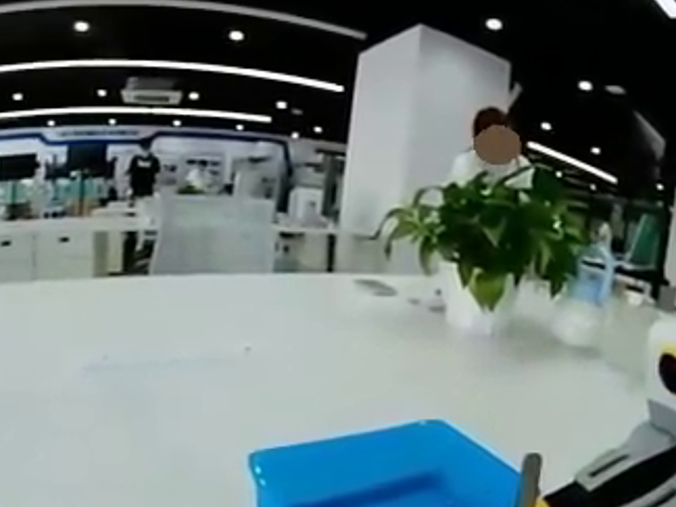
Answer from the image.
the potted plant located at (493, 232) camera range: 69 cm.
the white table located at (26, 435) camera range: 31 cm.
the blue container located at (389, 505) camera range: 29 cm.
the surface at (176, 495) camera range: 28 cm.
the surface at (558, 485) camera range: 32 cm.
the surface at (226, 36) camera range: 403 cm.
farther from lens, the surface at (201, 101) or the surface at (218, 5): The surface at (201, 101).
